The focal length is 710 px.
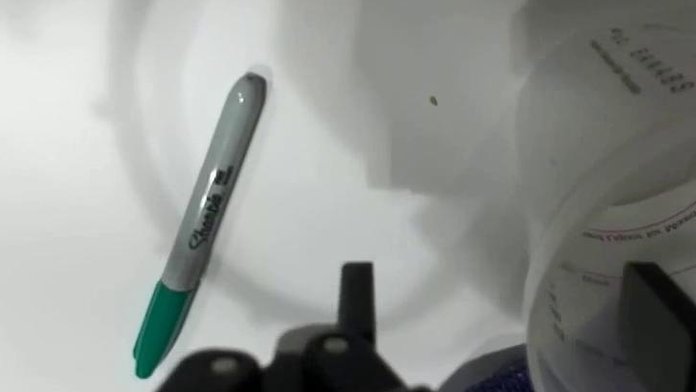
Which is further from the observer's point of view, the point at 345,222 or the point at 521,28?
the point at 345,222

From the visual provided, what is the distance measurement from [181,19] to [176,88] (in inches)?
0.93

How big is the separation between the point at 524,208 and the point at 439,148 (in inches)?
1.58

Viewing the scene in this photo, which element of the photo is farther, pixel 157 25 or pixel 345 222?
pixel 345 222

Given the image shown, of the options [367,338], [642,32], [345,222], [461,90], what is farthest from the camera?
[345,222]

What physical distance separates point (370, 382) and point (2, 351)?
0.25 meters

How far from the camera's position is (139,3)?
0.23 m

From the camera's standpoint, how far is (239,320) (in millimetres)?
292

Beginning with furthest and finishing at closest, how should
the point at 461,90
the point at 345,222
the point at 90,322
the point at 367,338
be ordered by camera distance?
the point at 90,322, the point at 345,222, the point at 461,90, the point at 367,338

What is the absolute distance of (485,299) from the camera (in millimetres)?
281

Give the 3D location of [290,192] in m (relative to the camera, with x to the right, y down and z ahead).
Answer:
(-0.021, -0.001, 0.262)

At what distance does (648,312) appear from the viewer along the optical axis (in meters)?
0.15

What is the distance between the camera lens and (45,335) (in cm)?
29.9

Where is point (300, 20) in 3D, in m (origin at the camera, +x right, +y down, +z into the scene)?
(-0.015, -0.057, 0.232)

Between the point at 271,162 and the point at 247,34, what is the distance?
0.153 ft

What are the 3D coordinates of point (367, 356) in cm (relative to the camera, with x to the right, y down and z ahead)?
(0.3, 2.8, 12.0)

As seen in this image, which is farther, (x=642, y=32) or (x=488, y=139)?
(x=488, y=139)

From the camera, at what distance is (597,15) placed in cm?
22.8

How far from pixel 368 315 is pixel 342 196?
127mm

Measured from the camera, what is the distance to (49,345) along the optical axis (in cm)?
30.2

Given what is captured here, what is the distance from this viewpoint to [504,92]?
24.1 cm

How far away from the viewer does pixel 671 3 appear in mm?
225

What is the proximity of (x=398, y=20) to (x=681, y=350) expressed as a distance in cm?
14.0
